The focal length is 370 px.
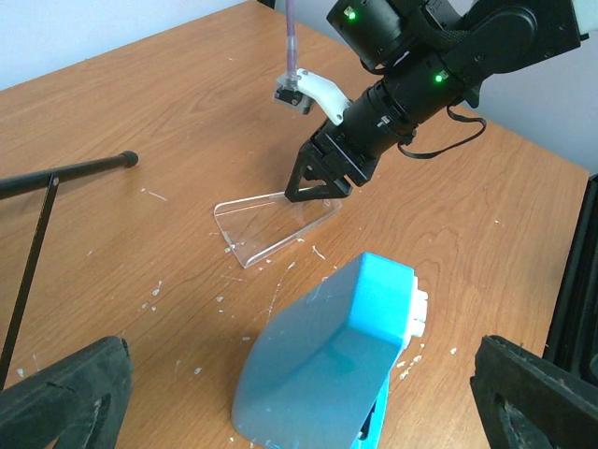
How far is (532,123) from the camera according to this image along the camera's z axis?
0.617 metres

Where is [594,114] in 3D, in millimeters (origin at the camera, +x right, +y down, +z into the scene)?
(465, -172, 562)

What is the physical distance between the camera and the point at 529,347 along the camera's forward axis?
37.1 centimetres

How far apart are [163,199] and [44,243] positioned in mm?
121

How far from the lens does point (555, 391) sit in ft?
0.209

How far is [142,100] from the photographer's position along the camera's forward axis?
1.647 feet

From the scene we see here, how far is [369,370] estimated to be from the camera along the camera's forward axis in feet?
0.523

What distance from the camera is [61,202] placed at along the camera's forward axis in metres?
0.383

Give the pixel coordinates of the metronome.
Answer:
[375, 309]

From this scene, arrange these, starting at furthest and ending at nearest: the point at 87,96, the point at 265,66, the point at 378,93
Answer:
the point at 265,66, the point at 87,96, the point at 378,93

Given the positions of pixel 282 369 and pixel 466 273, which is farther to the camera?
pixel 466 273

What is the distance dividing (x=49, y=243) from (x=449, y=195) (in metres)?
0.471

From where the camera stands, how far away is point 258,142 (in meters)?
0.488

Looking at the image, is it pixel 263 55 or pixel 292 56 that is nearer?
pixel 292 56

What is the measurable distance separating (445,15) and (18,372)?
0.432 metres

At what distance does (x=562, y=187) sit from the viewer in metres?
0.540

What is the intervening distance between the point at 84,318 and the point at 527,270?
0.476 meters

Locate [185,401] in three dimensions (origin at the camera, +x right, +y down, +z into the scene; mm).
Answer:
(-89, 141, 292)
